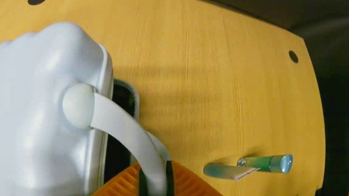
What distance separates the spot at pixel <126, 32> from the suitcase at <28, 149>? 294 mm.
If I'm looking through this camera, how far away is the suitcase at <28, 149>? 91 mm.
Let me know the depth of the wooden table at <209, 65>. 361 mm.
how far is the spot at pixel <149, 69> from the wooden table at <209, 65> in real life 119 mm.
